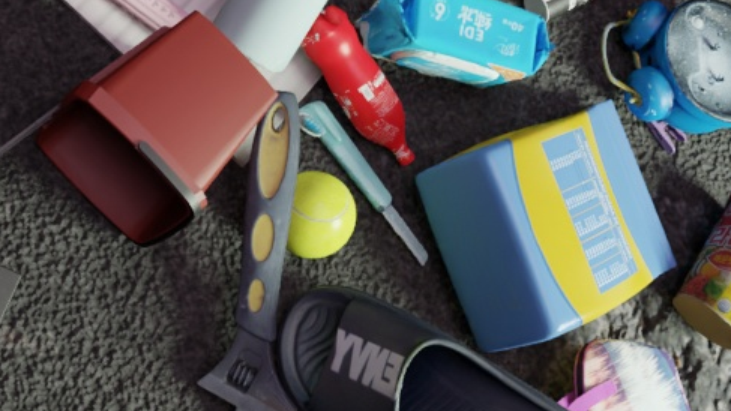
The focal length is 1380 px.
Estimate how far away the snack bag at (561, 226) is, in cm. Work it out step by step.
Edge pixels: (446, 267), (648, 190)
Actual span across the view ≈ 17.4 cm
Span in the image = √((648 - 446)² + (267 - 190)²) = 216 px
Distance = focal length · actual span / span in the image = 1380 · 17.4 / 216 = 111.2 cm
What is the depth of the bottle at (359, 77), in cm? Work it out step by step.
Edge pixels: (316, 18), (411, 163)
Actual span across the view ≈ 13.6 cm
Span in the image = √((411 - 316)² + (163 - 18)²) = 173 px
Distance = focal length · actual span / span in the image = 1380 · 13.6 / 173 = 108.5 cm
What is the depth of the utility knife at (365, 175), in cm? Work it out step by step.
Edge pixels: (302, 104), (426, 264)
Actual span across the view ≈ 16.0 cm
Span in the image = √((426 - 302)² + (264 - 104)²) = 202 px
Distance = focal length · actual span / span in the image = 1380 · 16.0 / 202 = 109.3 cm
